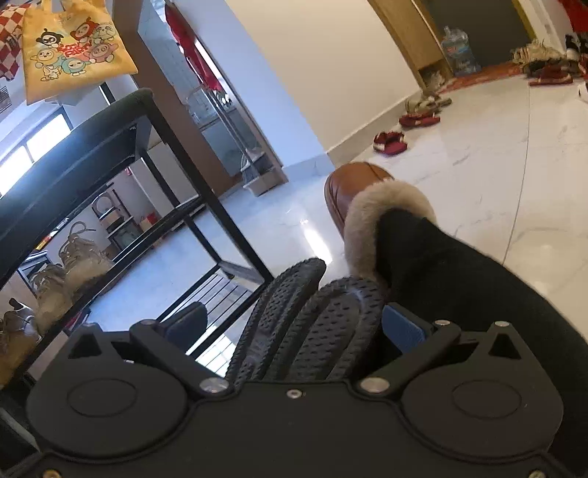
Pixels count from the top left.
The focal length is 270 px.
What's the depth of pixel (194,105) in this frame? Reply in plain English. Around 8.9 feet.
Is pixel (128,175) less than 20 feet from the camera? Yes
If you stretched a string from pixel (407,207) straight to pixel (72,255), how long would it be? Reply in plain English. I get 1.9 feet.
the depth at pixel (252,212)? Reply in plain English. Close to 4.4 feet.
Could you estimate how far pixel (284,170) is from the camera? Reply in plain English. Pixel (284,170) sits about 4.6 feet away.
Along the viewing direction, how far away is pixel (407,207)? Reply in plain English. Somewhere near 1.0 feet.
